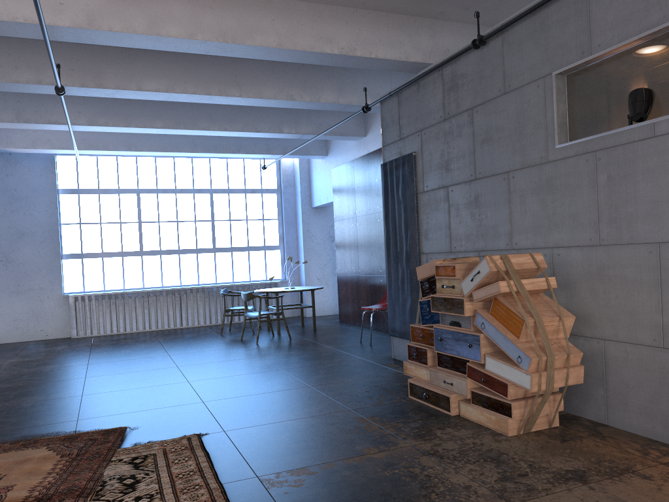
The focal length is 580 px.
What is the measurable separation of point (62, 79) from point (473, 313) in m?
5.41

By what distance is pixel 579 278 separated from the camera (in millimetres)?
4471

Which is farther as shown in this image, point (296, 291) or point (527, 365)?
point (296, 291)

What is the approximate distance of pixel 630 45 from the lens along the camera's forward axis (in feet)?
13.2

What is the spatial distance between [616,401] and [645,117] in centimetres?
201

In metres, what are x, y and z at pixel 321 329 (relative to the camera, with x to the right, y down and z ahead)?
(-0.70, 1.23, 10.89)

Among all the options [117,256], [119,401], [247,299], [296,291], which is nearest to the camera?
[119,401]

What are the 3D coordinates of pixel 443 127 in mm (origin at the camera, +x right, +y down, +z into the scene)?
(894, -1434, 6111)

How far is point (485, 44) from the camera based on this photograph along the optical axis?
530 centimetres

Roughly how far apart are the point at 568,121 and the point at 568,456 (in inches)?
101

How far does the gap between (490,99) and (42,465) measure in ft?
15.3

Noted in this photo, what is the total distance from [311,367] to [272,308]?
149 inches

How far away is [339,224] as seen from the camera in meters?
11.7

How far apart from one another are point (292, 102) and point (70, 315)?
268 inches

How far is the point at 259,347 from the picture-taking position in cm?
899

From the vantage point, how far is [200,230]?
42.0 ft

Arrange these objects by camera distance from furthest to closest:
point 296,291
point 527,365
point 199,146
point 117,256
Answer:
1. point 117,256
2. point 199,146
3. point 296,291
4. point 527,365

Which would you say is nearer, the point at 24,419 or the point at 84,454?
the point at 84,454

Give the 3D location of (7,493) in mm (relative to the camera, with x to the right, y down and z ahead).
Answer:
(-2093, 1370, 3446)

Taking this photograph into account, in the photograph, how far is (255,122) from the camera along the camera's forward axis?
957cm

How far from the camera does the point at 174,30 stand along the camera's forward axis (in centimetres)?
540

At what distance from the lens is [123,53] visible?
272 inches

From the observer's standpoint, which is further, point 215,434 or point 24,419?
point 24,419
